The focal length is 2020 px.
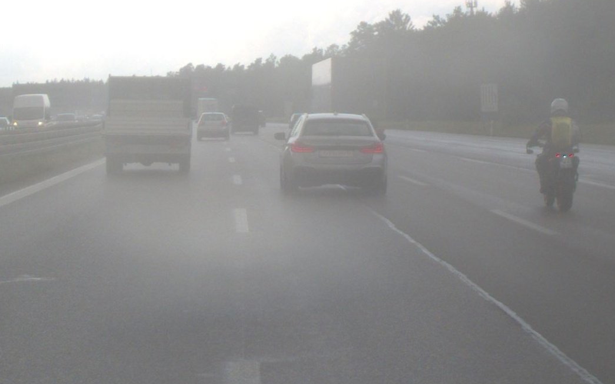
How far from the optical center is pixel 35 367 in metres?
12.3

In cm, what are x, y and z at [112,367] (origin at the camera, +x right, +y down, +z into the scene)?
(-116, 103, 1199)

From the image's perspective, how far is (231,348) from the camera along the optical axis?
13.3 meters

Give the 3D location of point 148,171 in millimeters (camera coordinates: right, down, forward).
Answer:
(-3596, -457, 45369)

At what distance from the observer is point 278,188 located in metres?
34.0

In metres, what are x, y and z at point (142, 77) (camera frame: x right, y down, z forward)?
(-3.94, -2.71, 47.82)

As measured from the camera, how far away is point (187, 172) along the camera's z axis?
45.5 metres

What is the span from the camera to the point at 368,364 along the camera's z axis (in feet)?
40.3

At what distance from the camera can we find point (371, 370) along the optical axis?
40.2ft

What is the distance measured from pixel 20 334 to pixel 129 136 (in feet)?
102

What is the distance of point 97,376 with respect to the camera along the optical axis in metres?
11.9

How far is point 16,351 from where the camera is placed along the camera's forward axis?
1295 centimetres

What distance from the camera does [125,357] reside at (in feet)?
41.7
